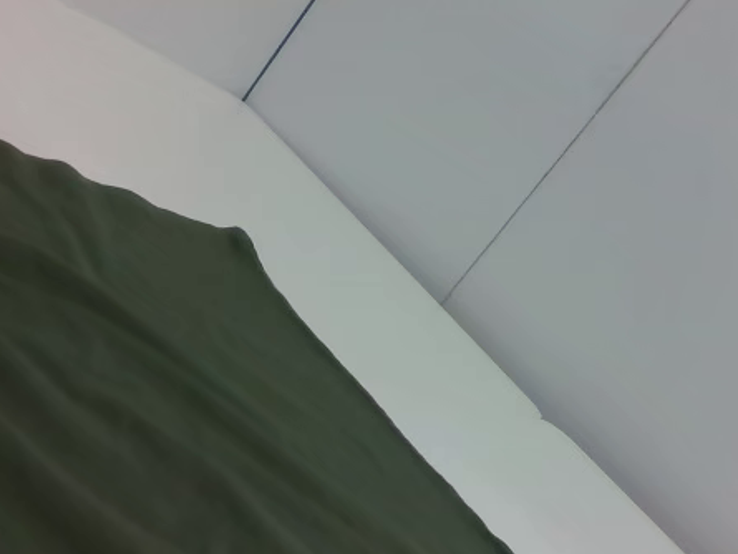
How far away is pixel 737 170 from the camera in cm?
93.8

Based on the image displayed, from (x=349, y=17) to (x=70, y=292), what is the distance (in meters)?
0.796

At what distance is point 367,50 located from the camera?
118.9 cm

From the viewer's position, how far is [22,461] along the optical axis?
35.1 centimetres

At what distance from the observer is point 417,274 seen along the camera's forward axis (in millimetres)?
1111

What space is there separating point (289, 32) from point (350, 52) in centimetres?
9.5

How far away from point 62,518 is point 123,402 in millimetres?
96

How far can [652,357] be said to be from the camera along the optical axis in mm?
953

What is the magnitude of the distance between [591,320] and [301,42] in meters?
0.512

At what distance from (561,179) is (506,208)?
65 millimetres

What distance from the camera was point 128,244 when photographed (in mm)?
592

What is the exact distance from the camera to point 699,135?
3.158 feet

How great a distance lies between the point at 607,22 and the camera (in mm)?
1028

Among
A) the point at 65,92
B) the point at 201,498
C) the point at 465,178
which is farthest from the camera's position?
the point at 465,178

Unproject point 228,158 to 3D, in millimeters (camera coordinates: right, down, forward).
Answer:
(-132, -111, 952)

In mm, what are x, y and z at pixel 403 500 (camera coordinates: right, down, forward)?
(19, 120, 541)

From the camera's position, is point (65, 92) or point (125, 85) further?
point (125, 85)

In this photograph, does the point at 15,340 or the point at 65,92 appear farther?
the point at 65,92

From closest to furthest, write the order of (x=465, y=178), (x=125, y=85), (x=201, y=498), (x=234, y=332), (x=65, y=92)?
(x=201, y=498) → (x=234, y=332) → (x=65, y=92) → (x=125, y=85) → (x=465, y=178)

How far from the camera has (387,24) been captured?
117.9 cm

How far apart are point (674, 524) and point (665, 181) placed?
1.057ft

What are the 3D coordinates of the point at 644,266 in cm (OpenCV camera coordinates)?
(26.4, -1.0, 97.2)
